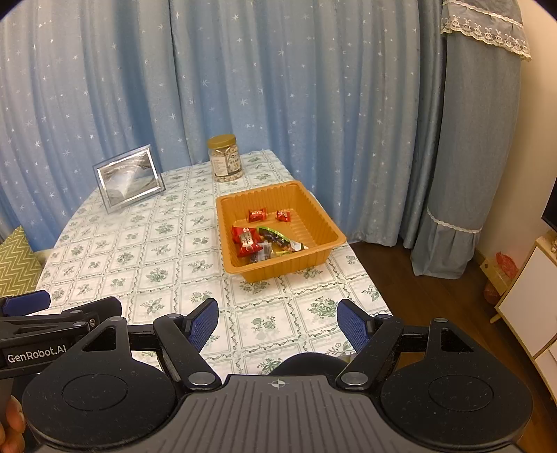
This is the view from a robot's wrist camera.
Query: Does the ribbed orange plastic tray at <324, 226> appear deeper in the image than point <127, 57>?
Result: no
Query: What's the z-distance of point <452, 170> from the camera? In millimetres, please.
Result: I'd estimate 1007 mm.
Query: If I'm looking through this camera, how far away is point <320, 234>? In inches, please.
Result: Roughly 20.7 in from the viewpoint.
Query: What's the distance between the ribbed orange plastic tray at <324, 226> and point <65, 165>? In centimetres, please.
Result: 114.3 cm
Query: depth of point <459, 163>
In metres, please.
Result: 0.961 m from the camera.
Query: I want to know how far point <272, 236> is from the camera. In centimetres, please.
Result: I'd say 53.7 cm.
